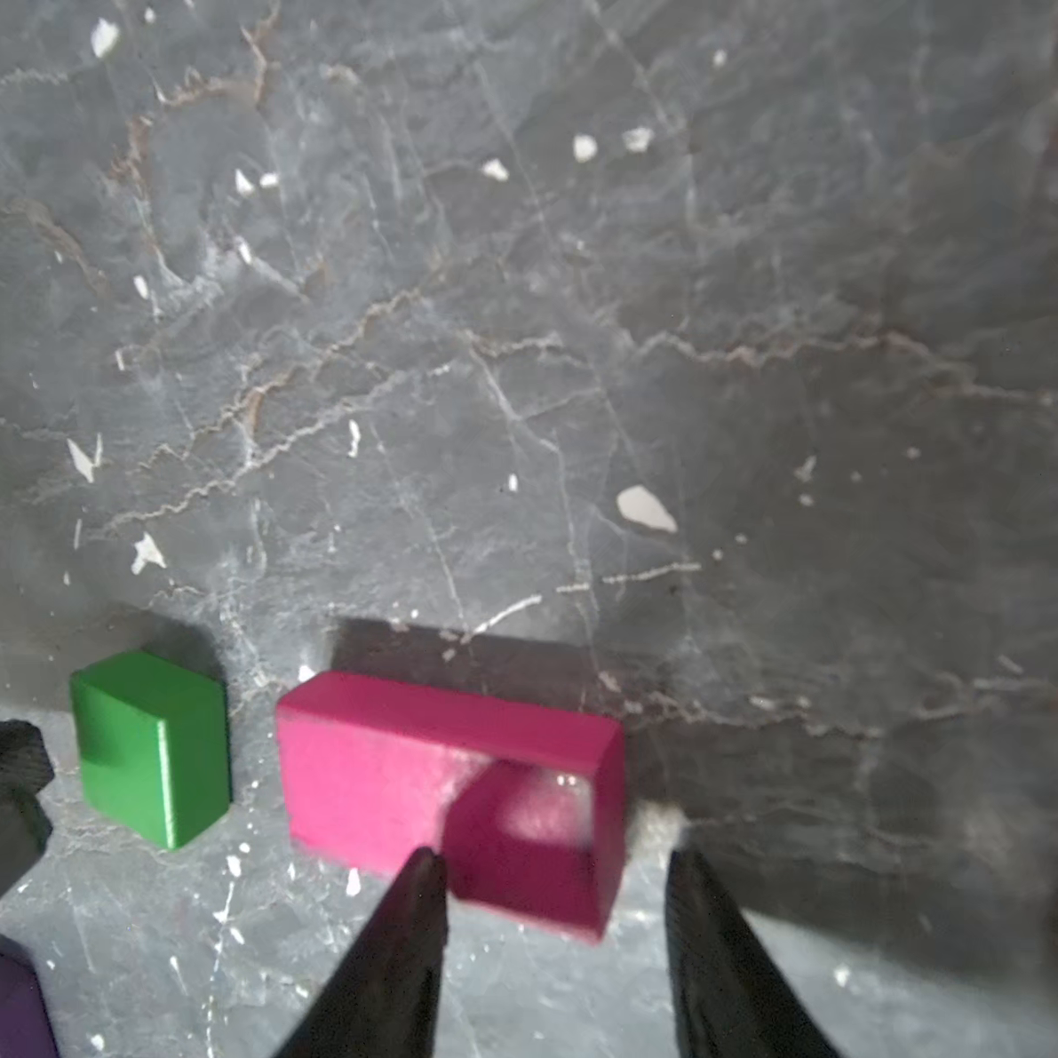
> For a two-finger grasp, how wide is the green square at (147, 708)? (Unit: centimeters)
3.2
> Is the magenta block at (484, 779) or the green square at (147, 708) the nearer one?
magenta block
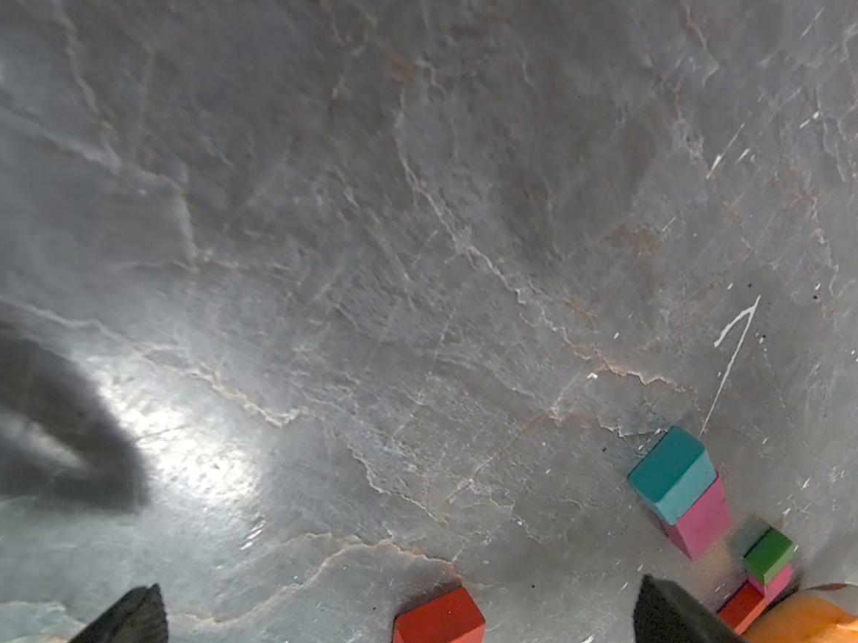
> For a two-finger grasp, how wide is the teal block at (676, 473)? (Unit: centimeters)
3.1
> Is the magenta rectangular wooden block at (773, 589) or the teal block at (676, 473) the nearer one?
teal block
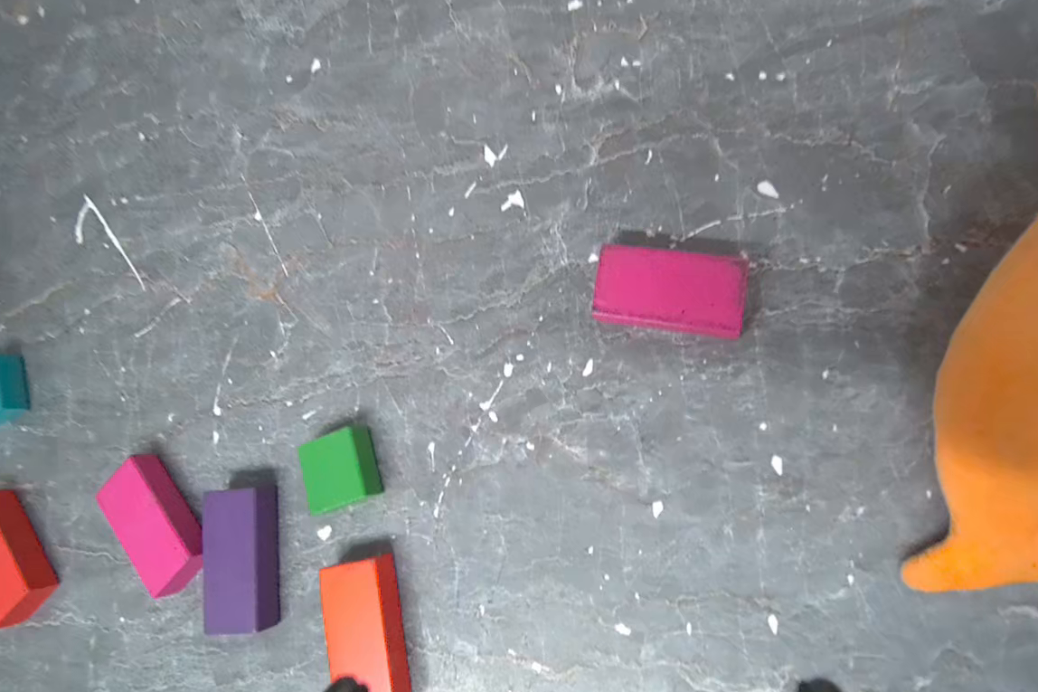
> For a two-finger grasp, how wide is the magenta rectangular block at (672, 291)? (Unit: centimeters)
3.0
